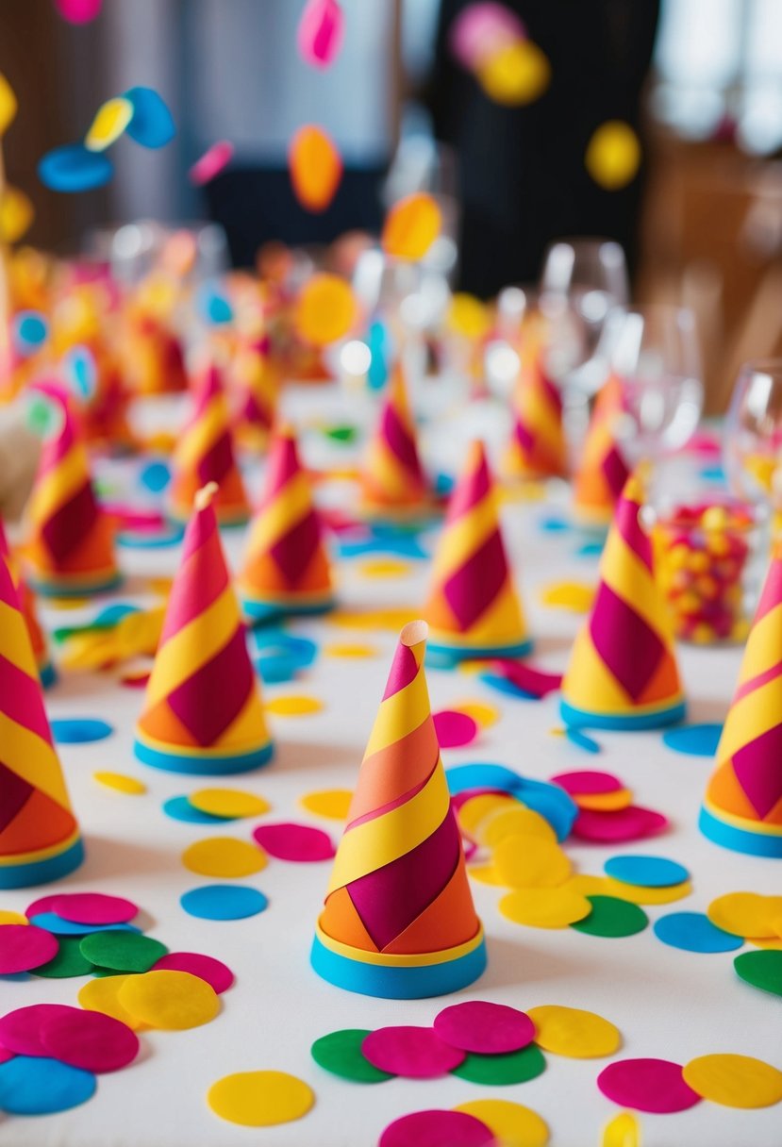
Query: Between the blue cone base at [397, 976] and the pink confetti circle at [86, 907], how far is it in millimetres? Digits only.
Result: 108
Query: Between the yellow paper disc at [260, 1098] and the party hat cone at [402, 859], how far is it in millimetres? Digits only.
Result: 91
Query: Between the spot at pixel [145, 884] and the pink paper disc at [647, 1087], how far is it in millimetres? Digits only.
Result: 191
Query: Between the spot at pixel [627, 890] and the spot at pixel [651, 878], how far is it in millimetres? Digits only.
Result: 11
